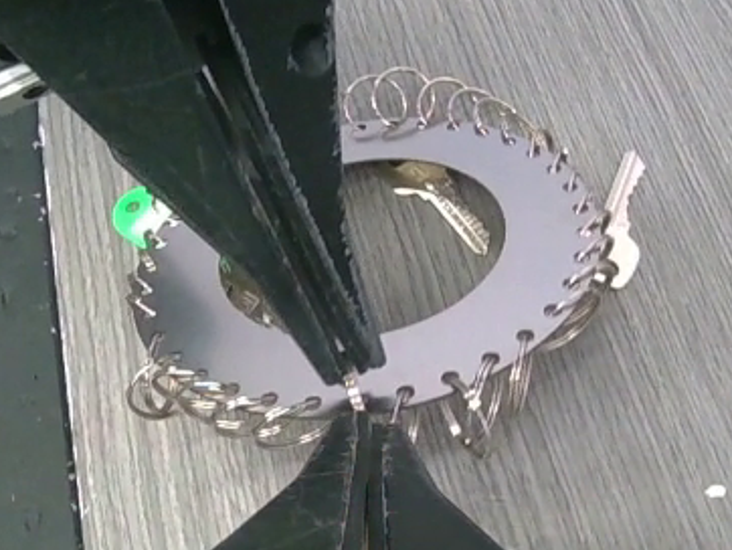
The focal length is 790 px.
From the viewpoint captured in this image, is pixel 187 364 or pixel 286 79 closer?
pixel 286 79

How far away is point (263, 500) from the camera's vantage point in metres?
0.239

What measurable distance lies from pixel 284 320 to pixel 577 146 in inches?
6.32

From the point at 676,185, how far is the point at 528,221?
7.8 centimetres

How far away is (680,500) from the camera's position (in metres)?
0.227

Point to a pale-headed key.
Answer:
(617, 237)

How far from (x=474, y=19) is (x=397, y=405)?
18.1cm

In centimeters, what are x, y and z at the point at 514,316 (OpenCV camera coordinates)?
(3.8, 1.1, 20.2)

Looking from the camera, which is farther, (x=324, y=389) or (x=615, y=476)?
(x=615, y=476)

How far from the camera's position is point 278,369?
0.200 meters

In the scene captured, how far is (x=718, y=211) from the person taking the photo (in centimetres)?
26.6

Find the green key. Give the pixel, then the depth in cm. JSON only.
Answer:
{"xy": [130, 219], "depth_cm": 26.9}

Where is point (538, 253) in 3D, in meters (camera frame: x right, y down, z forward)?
(0.047, -0.006, 0.216)

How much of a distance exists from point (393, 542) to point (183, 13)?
78 mm

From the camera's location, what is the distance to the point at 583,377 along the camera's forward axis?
0.246 m

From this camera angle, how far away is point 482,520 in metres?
0.230

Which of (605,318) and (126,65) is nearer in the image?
(126,65)

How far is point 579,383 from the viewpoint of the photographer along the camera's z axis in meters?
0.245

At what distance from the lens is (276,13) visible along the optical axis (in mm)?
123
